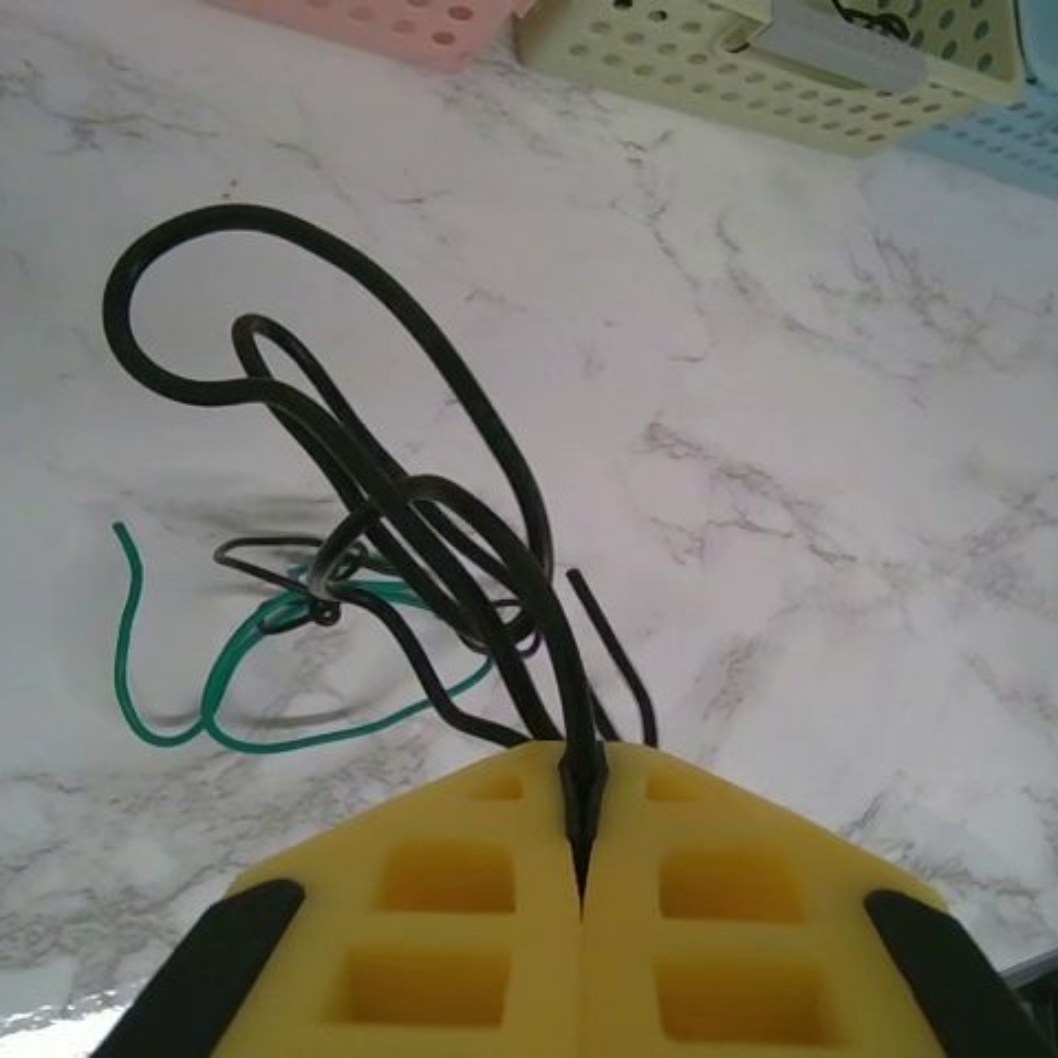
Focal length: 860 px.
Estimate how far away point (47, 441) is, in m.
0.248
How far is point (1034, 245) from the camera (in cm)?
49.6
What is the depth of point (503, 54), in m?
0.335
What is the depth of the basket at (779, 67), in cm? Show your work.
Physical size ≈ 19.2 cm
Opposite edges: (565, 78), (1021, 78)
Size in pixels = 1021 − 565 = 456 px
Distance from the camera = focal length × physical size ÷ size in pixels = 860 × 19.2 ÷ 456 = 36.2 cm
